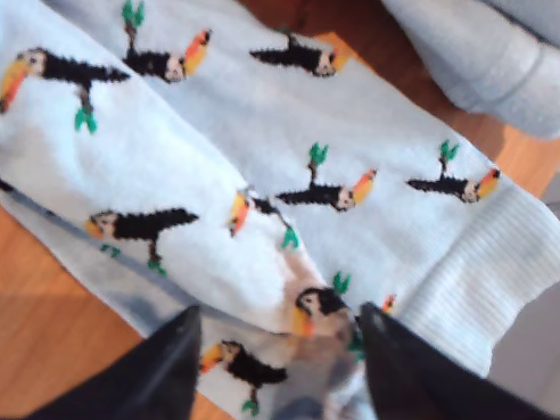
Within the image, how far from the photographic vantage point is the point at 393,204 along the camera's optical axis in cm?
15.9

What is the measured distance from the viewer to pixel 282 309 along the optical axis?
0.132 m

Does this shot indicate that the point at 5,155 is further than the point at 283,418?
No

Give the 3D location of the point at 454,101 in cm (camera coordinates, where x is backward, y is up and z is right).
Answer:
(-16.5, 3.4, 5.5)

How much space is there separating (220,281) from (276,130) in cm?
4.7

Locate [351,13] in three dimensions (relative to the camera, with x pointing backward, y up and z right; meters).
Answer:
(-0.165, 0.063, 0.023)

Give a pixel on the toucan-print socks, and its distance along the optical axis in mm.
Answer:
[235, 157], 144 mm

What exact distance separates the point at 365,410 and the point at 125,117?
99mm

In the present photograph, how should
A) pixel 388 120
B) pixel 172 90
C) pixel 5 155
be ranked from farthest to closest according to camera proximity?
pixel 388 120
pixel 172 90
pixel 5 155

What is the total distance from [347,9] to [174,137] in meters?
0.076

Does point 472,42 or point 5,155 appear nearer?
point 5,155

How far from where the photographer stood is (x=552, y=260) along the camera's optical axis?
0.169 m

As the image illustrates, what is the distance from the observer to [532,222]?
0.553 ft

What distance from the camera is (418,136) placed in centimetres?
16.1

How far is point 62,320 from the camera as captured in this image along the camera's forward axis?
5.78 inches

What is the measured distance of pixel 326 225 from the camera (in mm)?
153

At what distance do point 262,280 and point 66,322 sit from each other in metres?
0.061

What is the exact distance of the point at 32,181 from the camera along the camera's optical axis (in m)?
0.116
